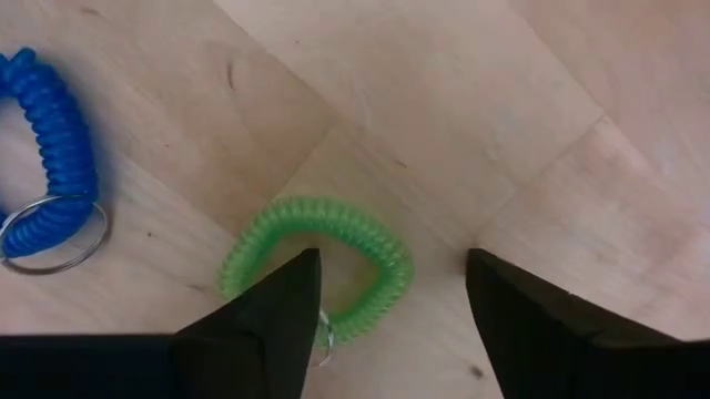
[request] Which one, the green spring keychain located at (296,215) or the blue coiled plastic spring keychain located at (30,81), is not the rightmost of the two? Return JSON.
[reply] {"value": "the blue coiled plastic spring keychain"}
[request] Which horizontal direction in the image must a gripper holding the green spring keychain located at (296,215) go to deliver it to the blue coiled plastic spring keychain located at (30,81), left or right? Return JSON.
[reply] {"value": "left"}
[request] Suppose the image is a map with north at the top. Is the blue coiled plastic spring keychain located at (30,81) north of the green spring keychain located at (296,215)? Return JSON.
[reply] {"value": "yes"}
